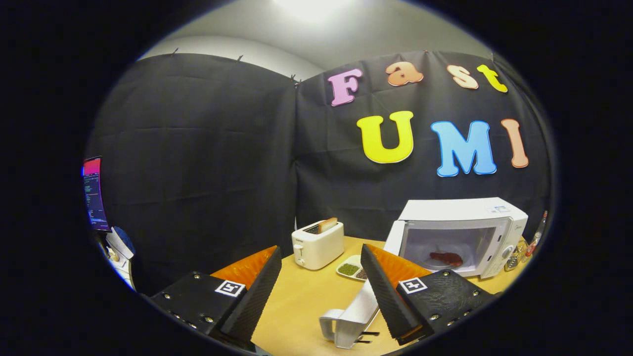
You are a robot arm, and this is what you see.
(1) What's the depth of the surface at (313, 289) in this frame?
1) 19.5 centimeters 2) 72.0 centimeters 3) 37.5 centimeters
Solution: 3
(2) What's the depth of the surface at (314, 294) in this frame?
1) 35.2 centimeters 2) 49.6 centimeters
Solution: 1
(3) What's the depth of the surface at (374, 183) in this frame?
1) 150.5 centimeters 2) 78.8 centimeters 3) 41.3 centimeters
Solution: 2
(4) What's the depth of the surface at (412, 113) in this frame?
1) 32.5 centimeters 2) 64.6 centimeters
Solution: 2
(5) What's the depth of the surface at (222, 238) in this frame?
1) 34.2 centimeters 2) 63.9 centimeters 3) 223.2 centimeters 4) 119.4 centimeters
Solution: 2
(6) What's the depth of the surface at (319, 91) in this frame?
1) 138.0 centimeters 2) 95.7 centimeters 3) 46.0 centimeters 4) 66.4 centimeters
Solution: 2
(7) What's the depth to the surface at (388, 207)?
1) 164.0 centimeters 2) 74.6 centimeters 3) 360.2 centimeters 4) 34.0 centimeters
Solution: 2
